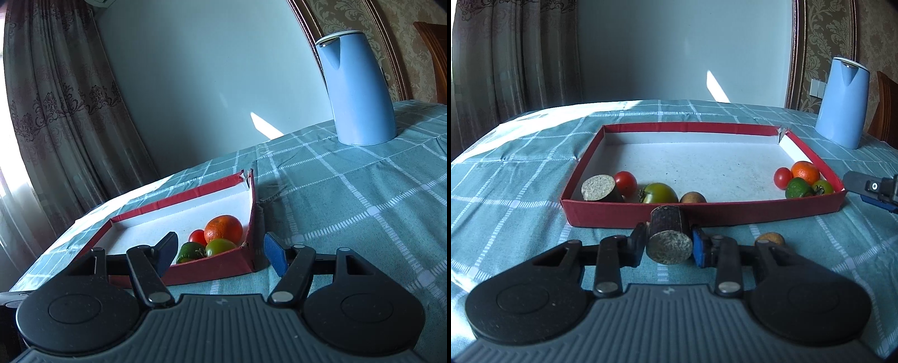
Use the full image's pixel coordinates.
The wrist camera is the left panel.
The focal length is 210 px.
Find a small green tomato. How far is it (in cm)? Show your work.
Pixel: (220, 245)
Endpoints: (205, 250), (230, 241)
Span in pixels = √((230 - 205)² + (250 - 241)²) = 27 px
Physical span ≈ 2.6 cm
Depth = focal length × physical span / span in pixels = 210 × 2.6 / 27 = 20.2 cm
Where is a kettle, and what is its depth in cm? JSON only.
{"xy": [360, 89], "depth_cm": 28.8}
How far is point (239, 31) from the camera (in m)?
0.847
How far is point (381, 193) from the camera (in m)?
0.193
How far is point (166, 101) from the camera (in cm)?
117.2
